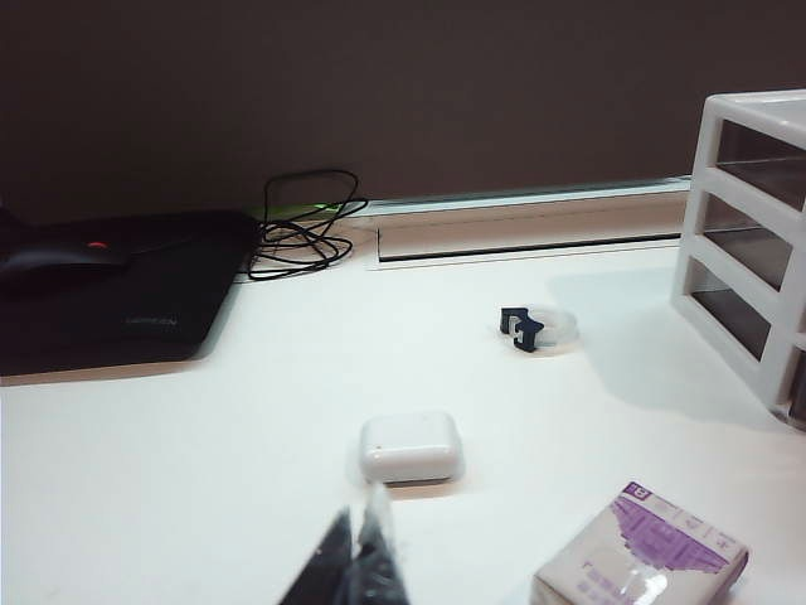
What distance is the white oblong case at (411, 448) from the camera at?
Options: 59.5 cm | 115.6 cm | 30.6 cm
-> 30.6 cm
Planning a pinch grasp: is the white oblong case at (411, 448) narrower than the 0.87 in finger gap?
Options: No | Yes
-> No
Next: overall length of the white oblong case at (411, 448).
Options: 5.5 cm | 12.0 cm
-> 5.5 cm
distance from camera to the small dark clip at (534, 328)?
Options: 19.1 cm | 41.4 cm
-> 41.4 cm
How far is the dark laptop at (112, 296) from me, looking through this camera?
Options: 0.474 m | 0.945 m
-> 0.474 m
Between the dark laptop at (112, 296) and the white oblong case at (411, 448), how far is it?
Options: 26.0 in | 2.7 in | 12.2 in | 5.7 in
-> 12.2 in
